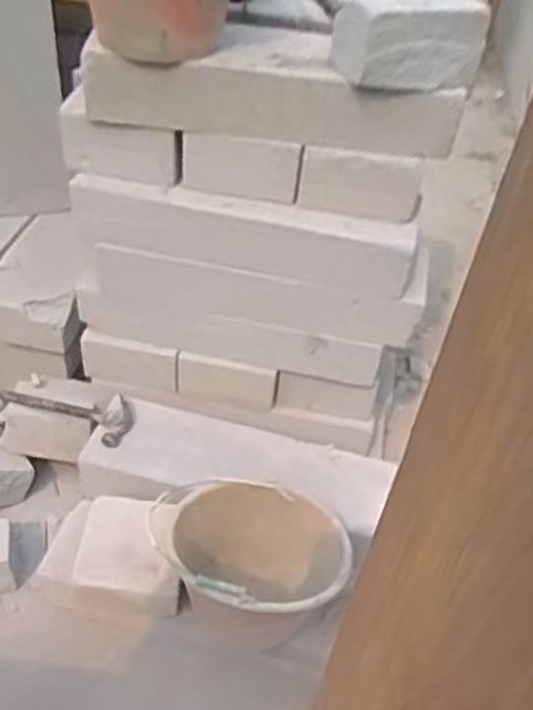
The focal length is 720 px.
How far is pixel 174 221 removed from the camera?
1.390m

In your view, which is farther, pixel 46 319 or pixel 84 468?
pixel 46 319

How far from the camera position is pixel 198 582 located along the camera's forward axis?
3.445 feet

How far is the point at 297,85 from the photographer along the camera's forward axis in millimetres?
1277

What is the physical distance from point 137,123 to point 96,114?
68 mm

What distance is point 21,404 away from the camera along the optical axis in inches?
59.85

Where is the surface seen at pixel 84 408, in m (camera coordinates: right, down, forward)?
(-0.383, 0.120, 1.503)

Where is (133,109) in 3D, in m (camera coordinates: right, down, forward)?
(-0.218, -0.383, 1.284)

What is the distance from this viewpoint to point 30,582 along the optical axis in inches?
52.50

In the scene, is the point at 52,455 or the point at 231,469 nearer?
the point at 231,469

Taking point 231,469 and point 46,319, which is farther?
point 46,319

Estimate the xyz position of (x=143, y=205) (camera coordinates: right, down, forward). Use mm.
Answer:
(-224, -256, 1386)

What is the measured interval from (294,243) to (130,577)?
0.665 meters

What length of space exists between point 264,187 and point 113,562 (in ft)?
2.356

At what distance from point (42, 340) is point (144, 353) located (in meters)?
0.287

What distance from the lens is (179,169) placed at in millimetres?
1359

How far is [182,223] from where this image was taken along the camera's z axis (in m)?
1.391

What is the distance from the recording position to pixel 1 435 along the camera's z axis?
155.6 centimetres

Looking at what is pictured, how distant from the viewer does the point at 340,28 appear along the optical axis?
1.336m

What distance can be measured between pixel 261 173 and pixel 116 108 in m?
0.260

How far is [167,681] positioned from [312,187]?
0.914 metres
